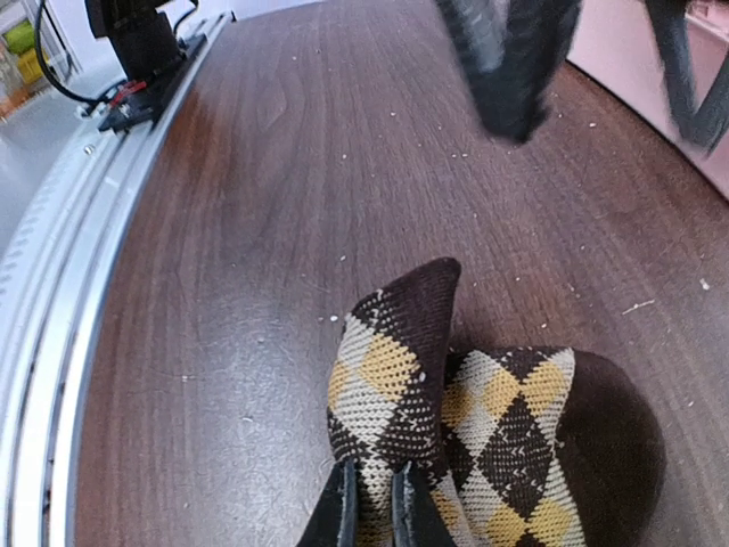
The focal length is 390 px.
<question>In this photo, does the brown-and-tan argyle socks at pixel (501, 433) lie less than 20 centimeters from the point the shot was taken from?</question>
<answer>yes</answer>
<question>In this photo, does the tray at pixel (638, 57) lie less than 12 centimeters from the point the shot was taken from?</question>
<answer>no</answer>
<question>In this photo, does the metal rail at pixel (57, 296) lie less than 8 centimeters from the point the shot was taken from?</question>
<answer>no</answer>
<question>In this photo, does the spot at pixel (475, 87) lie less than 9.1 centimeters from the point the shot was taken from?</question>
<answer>yes</answer>
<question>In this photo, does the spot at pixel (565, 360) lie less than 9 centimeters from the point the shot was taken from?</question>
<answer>no</answer>
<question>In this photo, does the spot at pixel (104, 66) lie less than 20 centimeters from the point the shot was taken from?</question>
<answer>no</answer>
